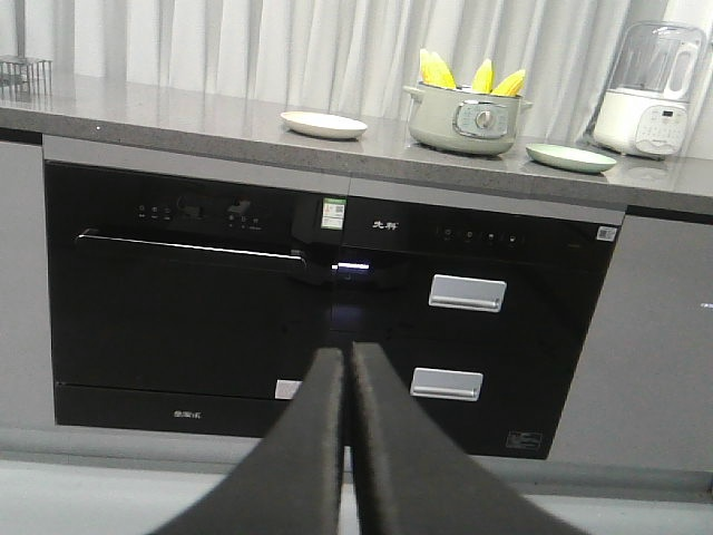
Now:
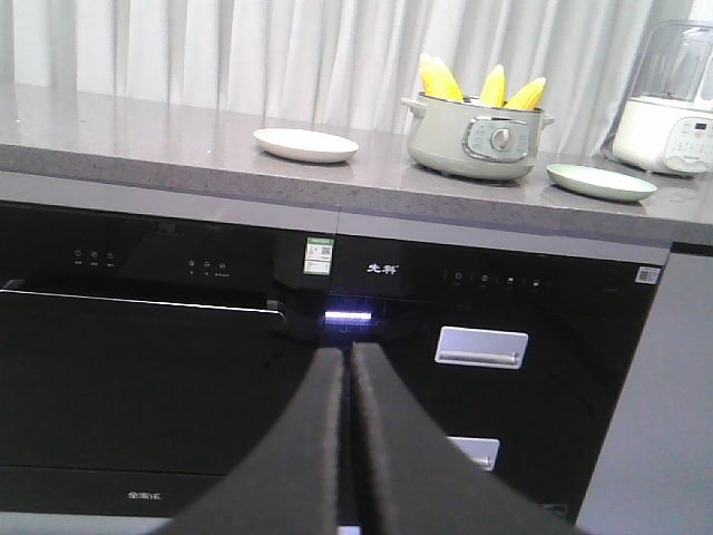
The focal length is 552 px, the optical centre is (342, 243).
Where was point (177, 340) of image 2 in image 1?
[218, 281]
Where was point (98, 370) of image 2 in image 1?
[154, 305]
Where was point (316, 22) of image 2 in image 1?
[333, 23]
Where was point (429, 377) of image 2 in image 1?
[423, 318]
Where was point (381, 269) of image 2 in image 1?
[384, 225]
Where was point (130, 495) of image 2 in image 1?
[176, 414]
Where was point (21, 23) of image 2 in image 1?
[81, 23]
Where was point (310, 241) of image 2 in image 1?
[326, 201]
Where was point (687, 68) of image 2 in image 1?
[658, 63]
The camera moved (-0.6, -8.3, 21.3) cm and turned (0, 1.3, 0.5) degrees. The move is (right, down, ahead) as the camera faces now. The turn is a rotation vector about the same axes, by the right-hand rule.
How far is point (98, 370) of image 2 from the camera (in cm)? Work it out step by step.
In image 1: (154, 305)
Lens distortion: small
Without the rotation = (154, 305) rotated by (0, -1.3, -0.5) degrees = (140, 307)
Parallax in y = 307 - 370 = -63 px
Pixels from centre = 307 - 243 = 64 px
Depth = (focal length * move down - pixels from centre * move ahead) / parallax = (552 * (-8.3) - 64 * 21.3) / (-63) = (-4581.6 - 1363.2) / (-63) = -5944.8 / (-63) = 94.4 cm
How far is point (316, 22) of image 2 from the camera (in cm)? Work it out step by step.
In image 1: (333, 23)
Lens distortion: small
Without the rotation = (333, 23) rotated by (0, -1.3, -0.5) degrees = (319, 23)
Parallax in x = 319 - 316 = 3 px, too small to triangulate
Estimated depth ~ 139.7 cm
